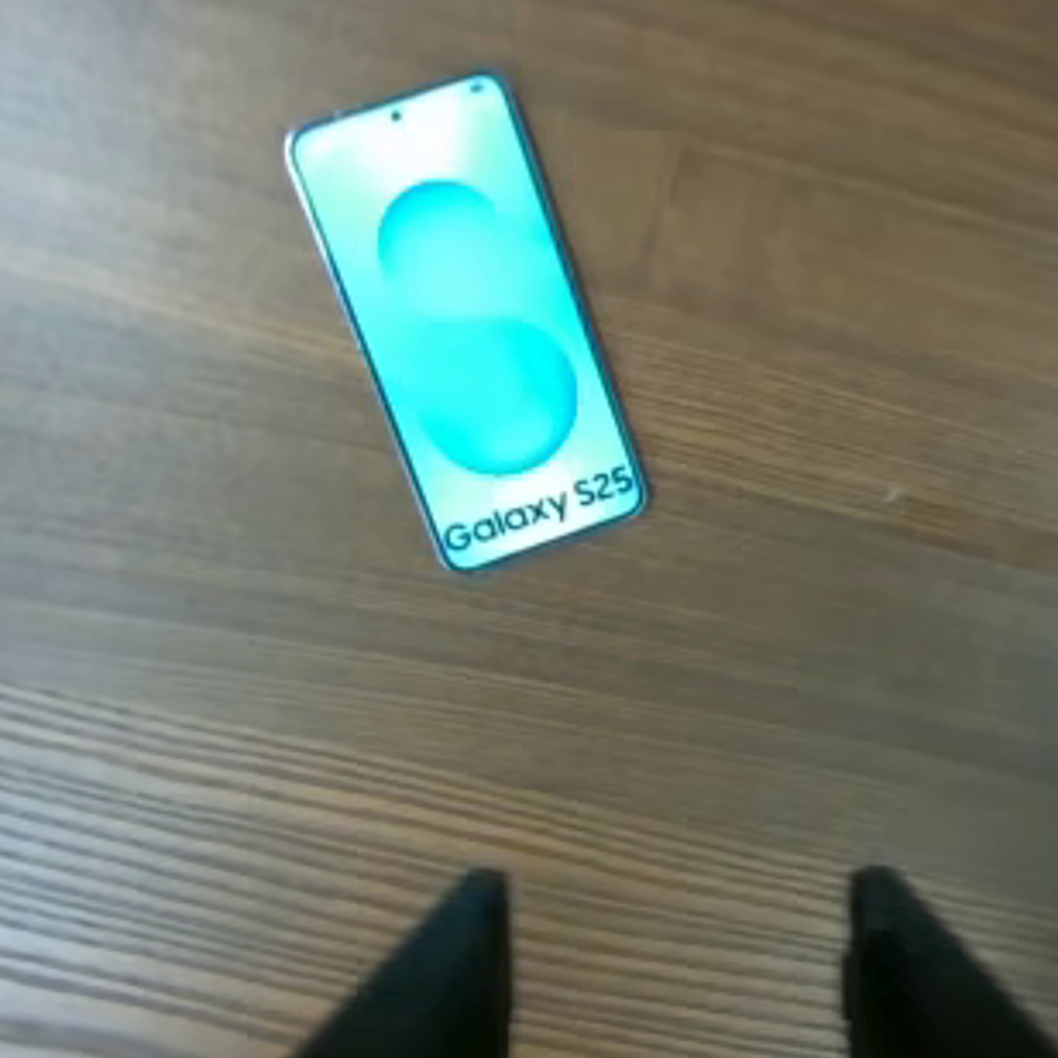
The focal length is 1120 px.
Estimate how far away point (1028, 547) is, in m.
0.399
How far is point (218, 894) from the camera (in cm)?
37.4
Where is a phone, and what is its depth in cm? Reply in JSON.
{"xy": [417, 173], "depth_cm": 34.0}
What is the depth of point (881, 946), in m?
0.079
